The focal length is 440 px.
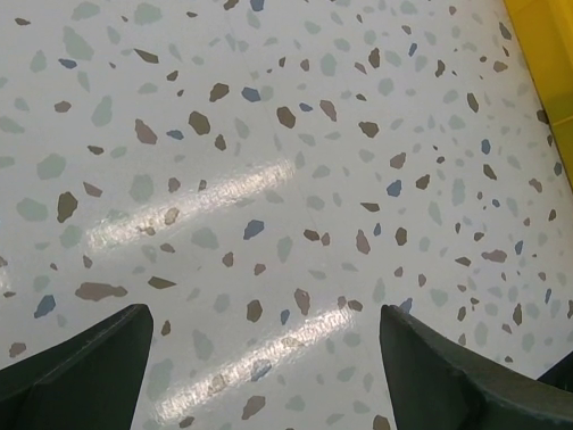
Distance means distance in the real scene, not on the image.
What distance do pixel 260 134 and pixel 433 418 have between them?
11.18 inches

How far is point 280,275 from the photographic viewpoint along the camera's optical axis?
0.335 m

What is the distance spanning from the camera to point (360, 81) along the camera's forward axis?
1.300ft

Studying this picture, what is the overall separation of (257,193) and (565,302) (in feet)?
1.107

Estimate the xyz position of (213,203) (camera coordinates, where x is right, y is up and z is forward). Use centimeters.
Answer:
(-5.4, 0.8, 32.7)

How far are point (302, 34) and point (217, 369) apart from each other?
0.915 feet

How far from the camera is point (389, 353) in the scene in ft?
0.435

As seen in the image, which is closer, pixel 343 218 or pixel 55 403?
pixel 55 403

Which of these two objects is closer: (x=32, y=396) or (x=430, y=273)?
(x=32, y=396)

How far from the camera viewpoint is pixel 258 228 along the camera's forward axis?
0.336m

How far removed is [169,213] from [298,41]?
18.4 centimetres

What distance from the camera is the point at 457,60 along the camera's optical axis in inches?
17.48

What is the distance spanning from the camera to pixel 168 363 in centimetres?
29.4

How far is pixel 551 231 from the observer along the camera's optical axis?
450mm

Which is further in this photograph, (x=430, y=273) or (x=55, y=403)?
(x=430, y=273)

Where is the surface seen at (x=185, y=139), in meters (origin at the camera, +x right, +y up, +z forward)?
(-0.074, 0.055, 0.329)

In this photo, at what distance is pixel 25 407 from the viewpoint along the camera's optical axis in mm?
74
